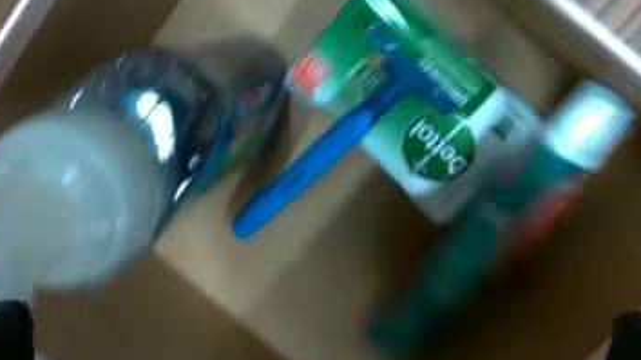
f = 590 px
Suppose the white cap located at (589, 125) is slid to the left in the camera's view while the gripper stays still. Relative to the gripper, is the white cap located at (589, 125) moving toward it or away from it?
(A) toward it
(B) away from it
A
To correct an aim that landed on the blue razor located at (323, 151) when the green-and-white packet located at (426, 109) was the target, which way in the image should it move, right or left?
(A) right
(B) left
A
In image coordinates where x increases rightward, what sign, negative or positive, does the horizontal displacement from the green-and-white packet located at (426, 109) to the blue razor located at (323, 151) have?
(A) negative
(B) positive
A
